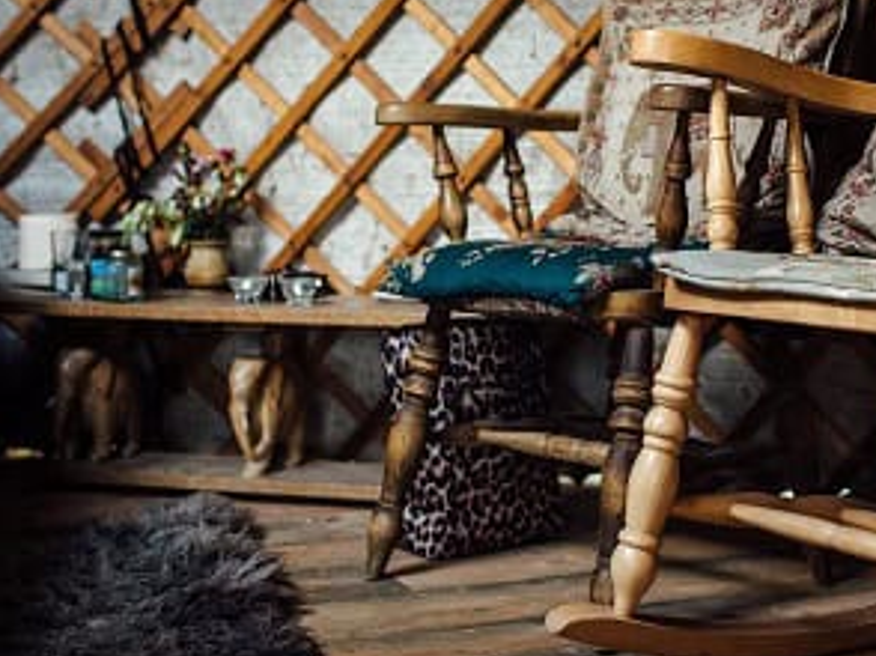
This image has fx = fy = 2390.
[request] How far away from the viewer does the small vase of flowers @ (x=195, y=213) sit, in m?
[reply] Its depth is about 4.04 metres.
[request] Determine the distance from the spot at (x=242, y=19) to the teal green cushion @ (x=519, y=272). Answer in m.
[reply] It comes to 1.45 metres.
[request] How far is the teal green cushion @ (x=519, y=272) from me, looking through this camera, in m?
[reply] That's 2.91 metres.
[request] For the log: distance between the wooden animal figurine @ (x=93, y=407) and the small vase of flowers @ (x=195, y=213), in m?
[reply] 0.38 metres or so.
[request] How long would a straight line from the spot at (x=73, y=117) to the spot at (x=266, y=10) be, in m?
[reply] Estimated: 0.43 metres.
